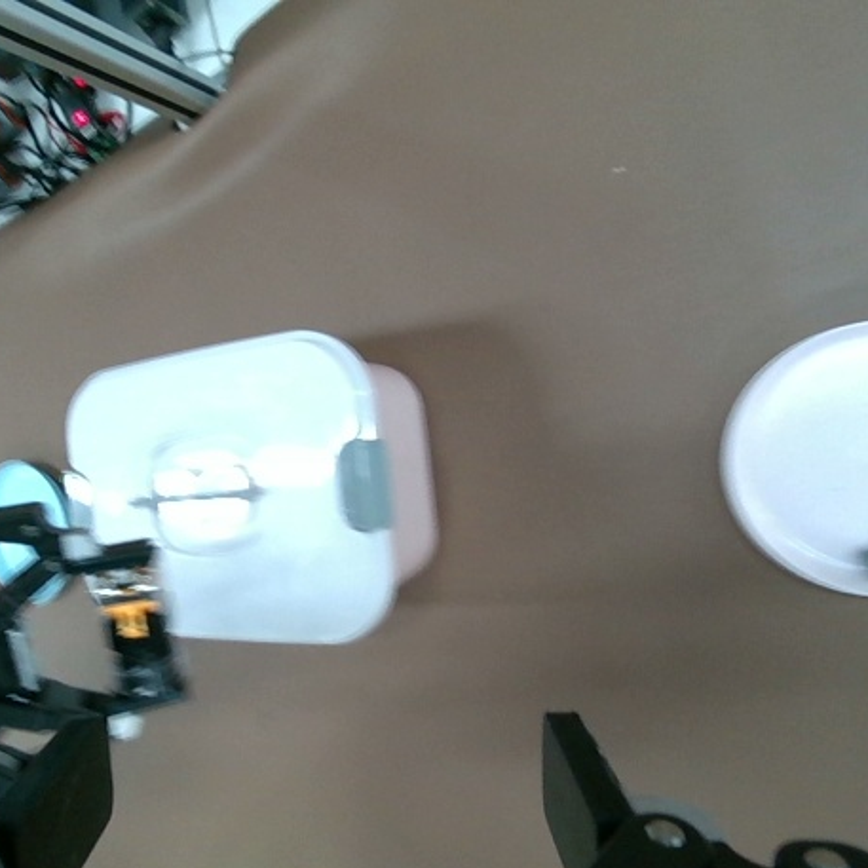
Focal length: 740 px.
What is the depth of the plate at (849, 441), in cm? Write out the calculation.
Actual span ≈ 18.2 cm
Edge pixels: (849, 325), (849, 593)
Apparent span = 593 - 325 = 268 px
Depth = focal length × actual span / apparent span = 740 × 18.2 / 268 = 50.3 cm
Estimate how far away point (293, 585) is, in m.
0.563
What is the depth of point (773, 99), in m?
0.512
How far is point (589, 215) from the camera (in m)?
0.581
